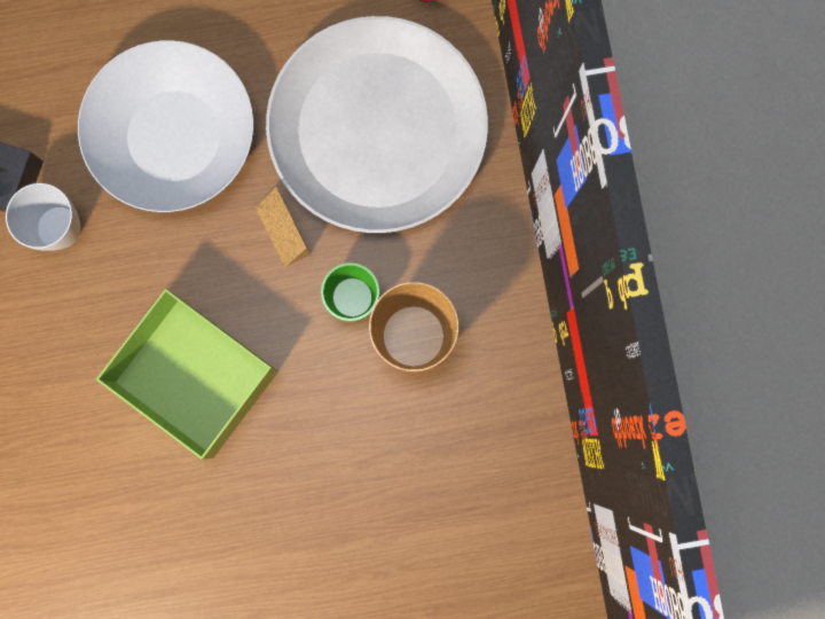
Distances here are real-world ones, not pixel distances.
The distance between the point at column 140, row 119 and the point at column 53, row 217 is 13.0 cm.
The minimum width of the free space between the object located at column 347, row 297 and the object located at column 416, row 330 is 0.8 cm.
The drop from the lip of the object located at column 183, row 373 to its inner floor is 6.4 cm.
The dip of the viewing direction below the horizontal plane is 84 deg.
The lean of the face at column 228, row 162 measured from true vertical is 46 deg.
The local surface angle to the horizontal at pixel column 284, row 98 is 40 deg.
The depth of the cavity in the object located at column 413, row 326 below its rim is 10.3 cm.
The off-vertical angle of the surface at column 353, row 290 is 90 deg.
